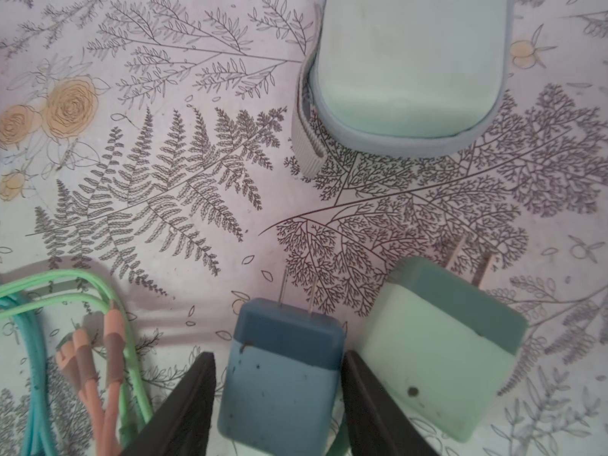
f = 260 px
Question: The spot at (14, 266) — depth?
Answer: 131 millimeters

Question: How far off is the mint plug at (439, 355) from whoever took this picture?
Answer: 91 millimeters

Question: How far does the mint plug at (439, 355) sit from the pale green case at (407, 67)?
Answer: 93 millimeters

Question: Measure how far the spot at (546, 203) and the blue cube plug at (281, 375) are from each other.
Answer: 132 millimeters

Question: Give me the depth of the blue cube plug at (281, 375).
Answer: 91 millimeters

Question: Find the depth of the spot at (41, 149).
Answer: 142 millimeters

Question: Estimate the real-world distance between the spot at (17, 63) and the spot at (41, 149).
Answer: 70 millimeters

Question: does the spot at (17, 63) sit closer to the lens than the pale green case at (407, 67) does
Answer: no

